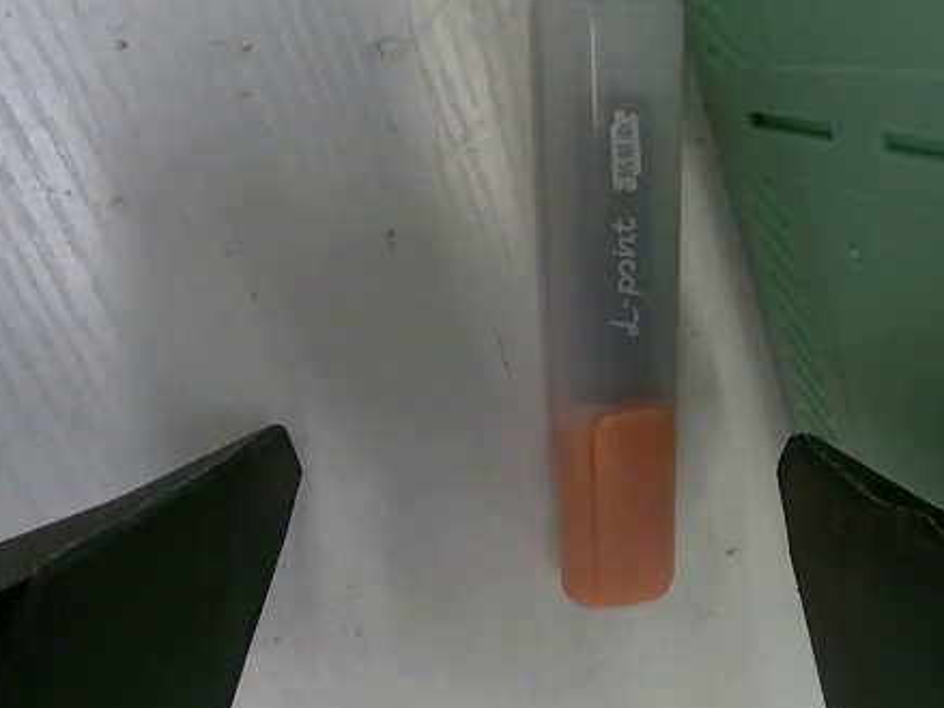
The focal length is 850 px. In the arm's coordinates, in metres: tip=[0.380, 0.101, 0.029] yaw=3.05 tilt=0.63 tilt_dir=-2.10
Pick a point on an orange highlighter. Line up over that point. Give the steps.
Orange highlighter: at (609, 33)
Going straight down, the gripper lands at: (516, 421)
Offset right in the picture ≈ 0.015 m
Offset up in the picture ≈ 0.070 m
Picture right, in the arm's axes = (cos(yaw), sin(yaw)) = (cos(3.05), sin(3.05)) = (-0.996, 0.091)
Picture up, in the arm's axes = (-sin(yaw), cos(yaw)) = (-0.091, -0.996)
Move = offset right × picture right + offset up × picture up = 0.015 × (-0.996, 0.091) + 0.070 × (-0.091, -0.996) = (-0.021, -0.068) m
New position = tip + move = (0.380, 0.101) + (-0.021, -0.068) = (0.359, 0.033) m
Length of the move = √((-0.021)² + (-0.068)²) = 0.071 m
Lined up before moving (within 0.02 m)? 0.071 ≥ 0.02, so no
